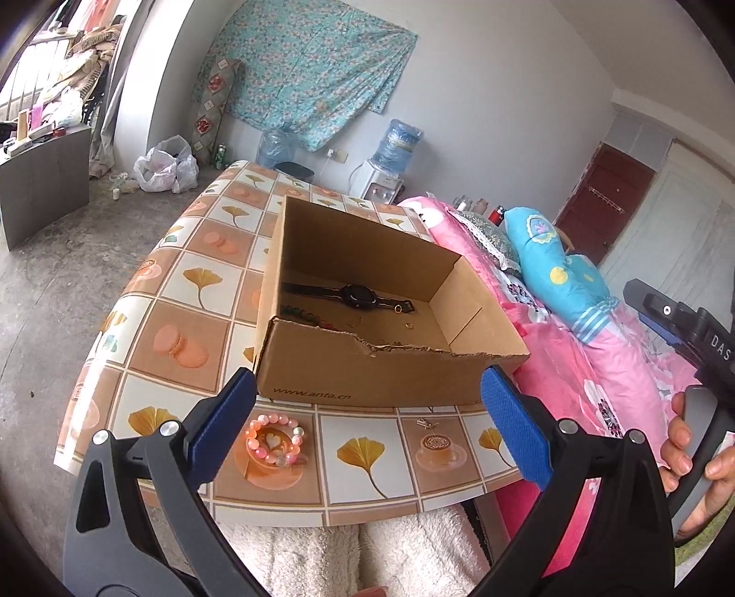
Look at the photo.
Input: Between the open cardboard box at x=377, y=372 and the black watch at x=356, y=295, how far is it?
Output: Close to 18.2 cm.
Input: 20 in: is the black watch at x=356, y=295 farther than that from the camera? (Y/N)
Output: N
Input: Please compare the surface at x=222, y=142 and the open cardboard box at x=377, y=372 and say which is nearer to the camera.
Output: The open cardboard box at x=377, y=372 is closer to the camera.
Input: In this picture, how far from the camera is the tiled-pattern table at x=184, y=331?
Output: It's 24.7 cm away.
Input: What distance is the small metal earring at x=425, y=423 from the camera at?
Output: The camera is 30.3 cm from the small metal earring at x=425, y=423.
